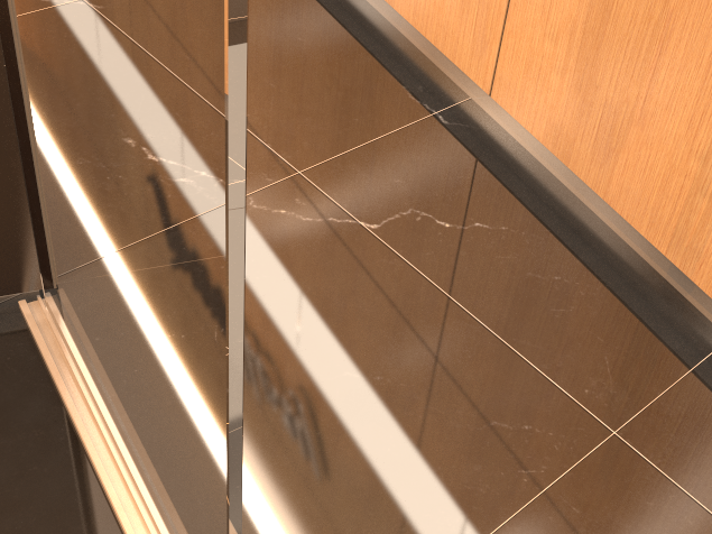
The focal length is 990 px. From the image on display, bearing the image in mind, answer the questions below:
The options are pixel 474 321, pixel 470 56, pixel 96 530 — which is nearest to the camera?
pixel 96 530

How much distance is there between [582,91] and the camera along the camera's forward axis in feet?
7.40

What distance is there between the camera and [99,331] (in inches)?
63.5

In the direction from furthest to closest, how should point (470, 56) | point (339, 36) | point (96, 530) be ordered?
point (339, 36)
point (470, 56)
point (96, 530)

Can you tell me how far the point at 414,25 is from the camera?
2.81 m

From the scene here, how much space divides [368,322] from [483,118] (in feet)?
2.81

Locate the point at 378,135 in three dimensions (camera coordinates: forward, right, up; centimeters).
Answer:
(260, 6, 34)

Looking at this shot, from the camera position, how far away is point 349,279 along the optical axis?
2191mm

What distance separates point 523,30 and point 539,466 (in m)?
1.08

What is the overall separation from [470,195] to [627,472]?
84 cm

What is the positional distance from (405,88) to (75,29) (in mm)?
1673

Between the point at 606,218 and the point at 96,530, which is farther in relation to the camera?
the point at 606,218

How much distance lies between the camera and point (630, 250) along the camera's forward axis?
2341 millimetres

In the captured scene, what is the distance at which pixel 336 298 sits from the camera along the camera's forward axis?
2145 millimetres

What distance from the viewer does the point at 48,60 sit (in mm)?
1355

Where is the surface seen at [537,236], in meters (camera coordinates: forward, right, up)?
(2.35, 0.43, 0.07)

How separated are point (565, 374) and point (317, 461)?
21.9 inches

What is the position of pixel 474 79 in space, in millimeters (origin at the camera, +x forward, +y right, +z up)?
(2625, 317, 501)

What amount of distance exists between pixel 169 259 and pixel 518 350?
1.12 meters

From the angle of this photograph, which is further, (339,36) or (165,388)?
(339,36)

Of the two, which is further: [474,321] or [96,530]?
[474,321]

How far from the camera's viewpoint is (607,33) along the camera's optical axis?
213cm

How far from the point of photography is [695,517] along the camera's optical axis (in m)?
1.81
